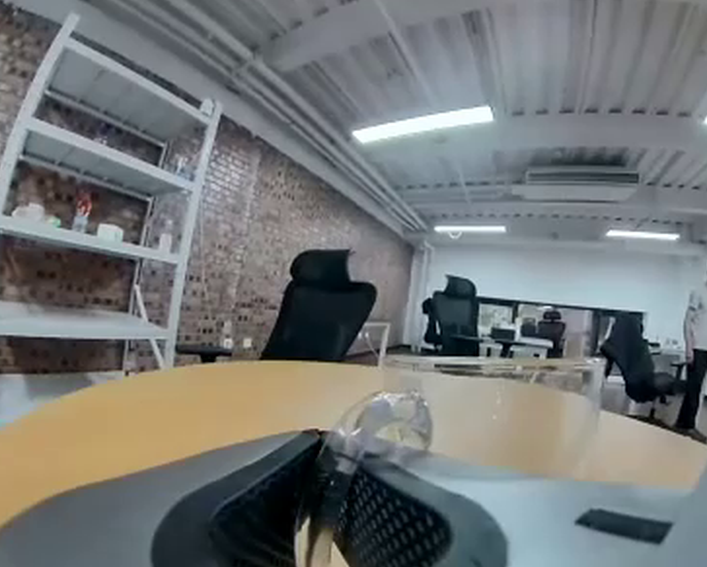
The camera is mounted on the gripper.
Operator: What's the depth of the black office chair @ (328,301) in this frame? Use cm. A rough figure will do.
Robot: 110cm
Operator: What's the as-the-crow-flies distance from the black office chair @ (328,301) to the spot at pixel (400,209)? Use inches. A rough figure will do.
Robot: 159in
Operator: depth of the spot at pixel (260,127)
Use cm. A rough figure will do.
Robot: 253cm
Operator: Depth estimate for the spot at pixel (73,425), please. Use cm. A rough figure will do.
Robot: 22cm
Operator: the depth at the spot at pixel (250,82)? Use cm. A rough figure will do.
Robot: 199cm
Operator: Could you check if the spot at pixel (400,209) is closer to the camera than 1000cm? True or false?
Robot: True
